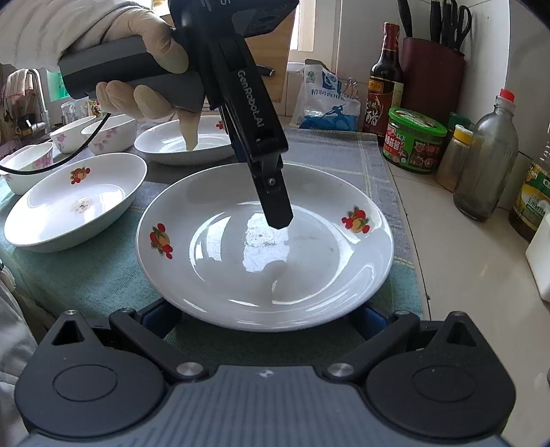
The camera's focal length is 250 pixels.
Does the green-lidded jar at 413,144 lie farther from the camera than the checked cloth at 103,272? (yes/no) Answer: yes
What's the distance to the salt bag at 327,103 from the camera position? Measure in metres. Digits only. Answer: 0.426
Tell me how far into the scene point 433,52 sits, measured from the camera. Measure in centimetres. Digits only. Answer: 28.8
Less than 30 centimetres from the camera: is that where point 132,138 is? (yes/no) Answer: no
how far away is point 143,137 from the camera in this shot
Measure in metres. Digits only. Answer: 0.337
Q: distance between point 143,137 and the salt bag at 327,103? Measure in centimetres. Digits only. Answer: 32.9
